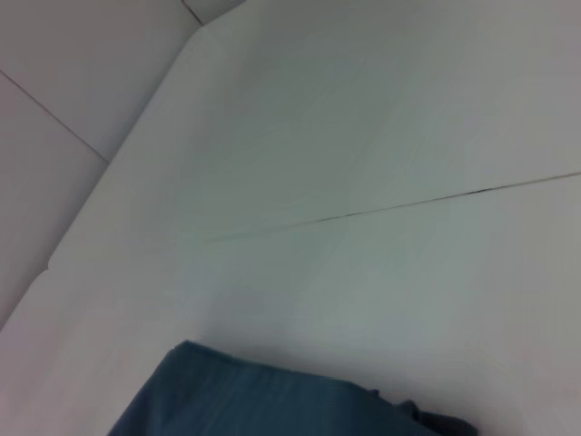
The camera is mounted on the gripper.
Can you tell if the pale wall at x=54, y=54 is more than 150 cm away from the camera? No.
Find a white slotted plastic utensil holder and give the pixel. I don't see the white slotted plastic utensil holder anywhere in the frame.
